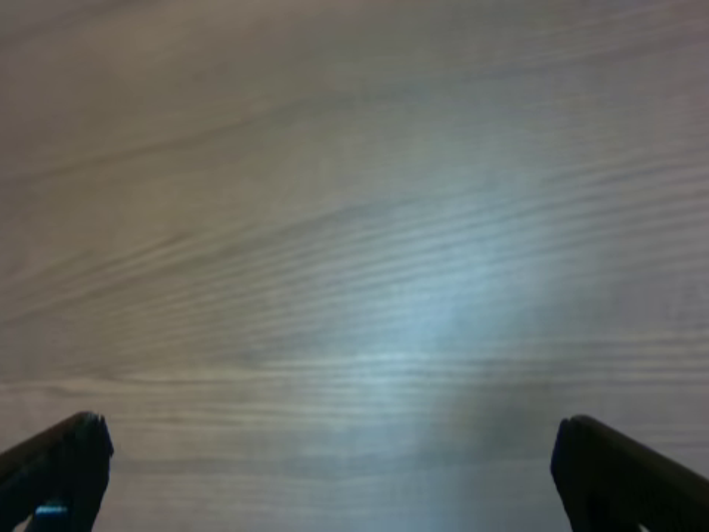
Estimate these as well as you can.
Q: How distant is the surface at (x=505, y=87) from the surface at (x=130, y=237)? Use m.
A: About 0.349 metres apart.
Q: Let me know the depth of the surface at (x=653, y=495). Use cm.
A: About 6.9 centimetres from the camera.
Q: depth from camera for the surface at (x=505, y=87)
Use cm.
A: I'd say 37.7 centimetres.
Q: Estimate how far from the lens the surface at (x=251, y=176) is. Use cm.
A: It's 41.5 centimetres away.
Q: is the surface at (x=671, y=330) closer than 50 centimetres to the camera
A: Yes.
